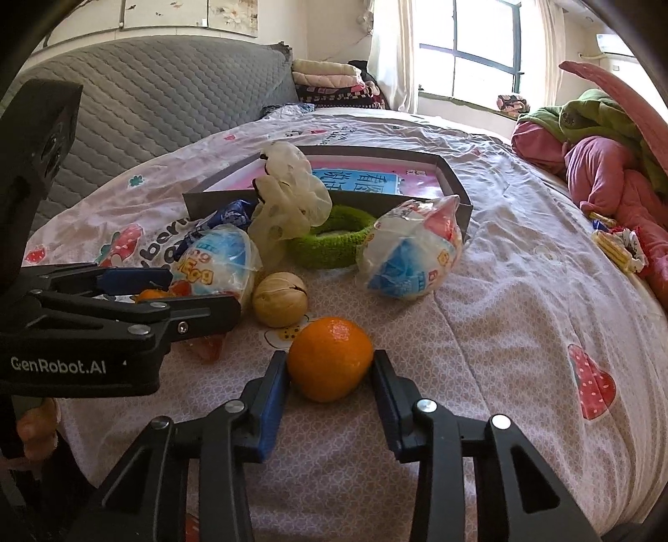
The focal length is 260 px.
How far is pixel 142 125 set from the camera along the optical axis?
53.5 centimetres

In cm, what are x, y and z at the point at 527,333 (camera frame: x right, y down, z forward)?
(12.4, 2.6, 12.7)

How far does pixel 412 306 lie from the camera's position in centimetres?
14.8

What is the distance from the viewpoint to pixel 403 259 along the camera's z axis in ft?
0.394

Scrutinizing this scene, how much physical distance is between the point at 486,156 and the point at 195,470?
0.745m

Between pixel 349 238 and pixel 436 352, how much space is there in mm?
86

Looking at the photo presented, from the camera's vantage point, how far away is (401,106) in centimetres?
197.2

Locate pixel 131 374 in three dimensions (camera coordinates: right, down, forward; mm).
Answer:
(-59, 24, 56)

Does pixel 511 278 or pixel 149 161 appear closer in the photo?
pixel 511 278

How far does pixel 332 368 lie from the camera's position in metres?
0.099

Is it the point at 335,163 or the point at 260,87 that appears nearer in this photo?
the point at 335,163

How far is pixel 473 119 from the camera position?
1.990 m

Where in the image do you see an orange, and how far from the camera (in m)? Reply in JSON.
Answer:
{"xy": [330, 359], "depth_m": 0.100}

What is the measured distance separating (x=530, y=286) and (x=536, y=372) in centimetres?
6.9

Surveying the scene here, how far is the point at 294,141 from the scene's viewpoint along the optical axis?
1.719 ft

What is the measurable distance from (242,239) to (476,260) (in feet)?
0.575

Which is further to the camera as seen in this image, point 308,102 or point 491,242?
point 308,102

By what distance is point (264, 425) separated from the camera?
0.228 feet
